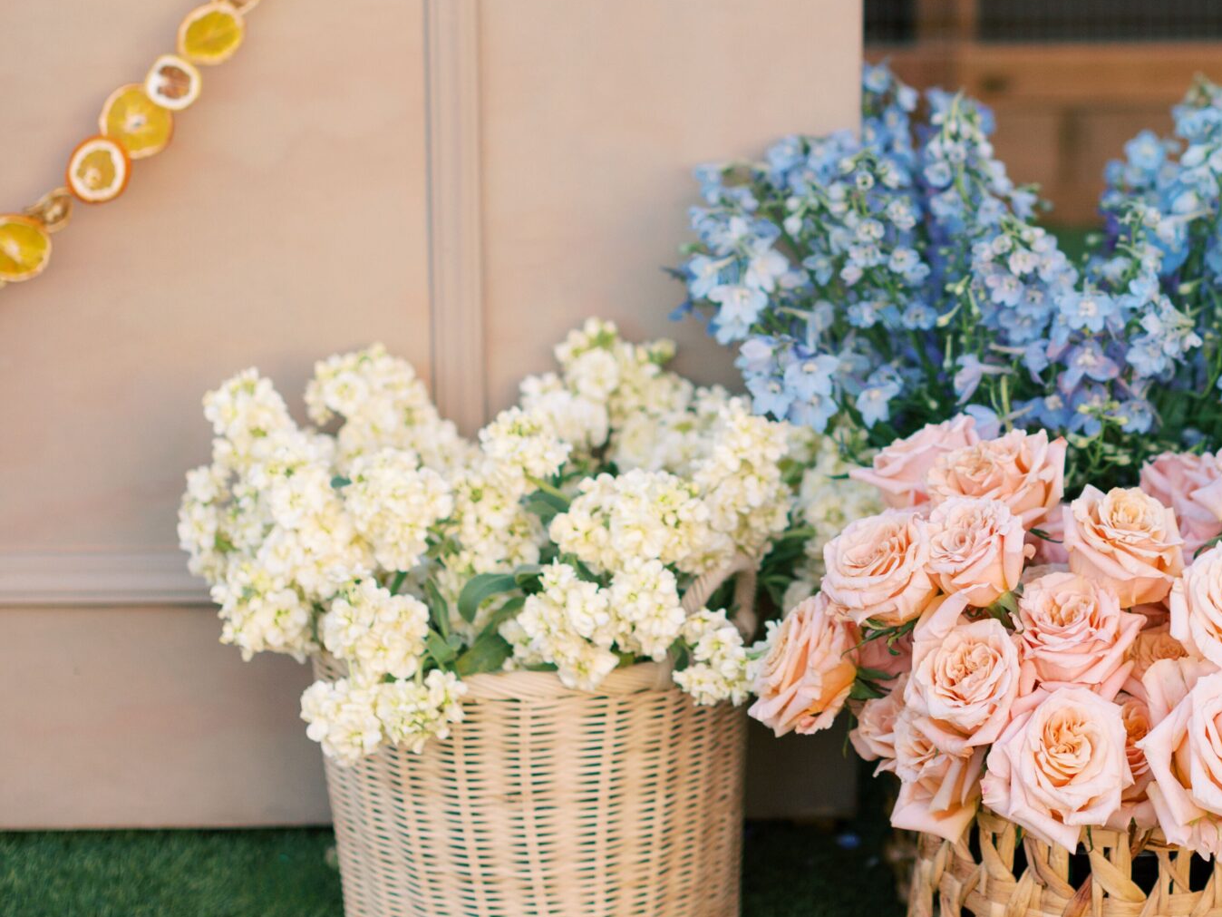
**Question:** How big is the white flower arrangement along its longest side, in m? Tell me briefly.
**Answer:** Measured along its longest side, the white flower arrangement is about 0.54 m.

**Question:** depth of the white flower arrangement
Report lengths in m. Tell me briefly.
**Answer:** The distance between the lens and the white flower arrangement is 2.40 m.

